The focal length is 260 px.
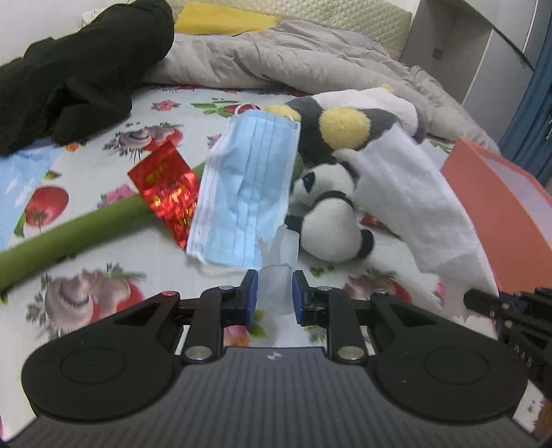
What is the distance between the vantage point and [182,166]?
9.50 inches

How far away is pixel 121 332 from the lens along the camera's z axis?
61 mm

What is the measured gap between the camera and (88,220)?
0.19 metres

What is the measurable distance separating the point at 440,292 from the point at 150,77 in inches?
25.88

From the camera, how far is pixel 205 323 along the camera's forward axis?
7.4cm

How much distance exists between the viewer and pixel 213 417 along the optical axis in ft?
0.13

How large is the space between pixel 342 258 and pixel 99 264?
0.733ft

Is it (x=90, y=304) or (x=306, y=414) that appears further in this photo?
(x=90, y=304)

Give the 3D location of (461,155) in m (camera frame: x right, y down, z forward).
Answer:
(0.292, -0.094, 0.318)

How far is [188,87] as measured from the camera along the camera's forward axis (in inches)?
19.66

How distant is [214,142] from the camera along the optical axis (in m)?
0.35

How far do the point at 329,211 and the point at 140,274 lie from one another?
0.581 ft

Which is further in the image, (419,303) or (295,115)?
(295,115)

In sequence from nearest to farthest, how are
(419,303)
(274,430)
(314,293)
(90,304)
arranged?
(274,430), (314,293), (90,304), (419,303)

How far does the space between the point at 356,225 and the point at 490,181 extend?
0.23 meters

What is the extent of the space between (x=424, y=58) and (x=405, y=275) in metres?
2.13

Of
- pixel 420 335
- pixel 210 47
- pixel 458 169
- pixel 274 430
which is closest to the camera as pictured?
pixel 274 430

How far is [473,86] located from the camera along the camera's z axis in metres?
1.26

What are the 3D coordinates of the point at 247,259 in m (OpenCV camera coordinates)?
(-0.025, 0.039, 0.231)

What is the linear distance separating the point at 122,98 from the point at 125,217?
0.858 ft

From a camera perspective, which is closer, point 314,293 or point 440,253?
point 314,293

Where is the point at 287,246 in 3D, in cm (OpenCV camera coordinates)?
(0.8, 2.0, 16.9)

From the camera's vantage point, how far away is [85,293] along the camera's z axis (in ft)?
0.54
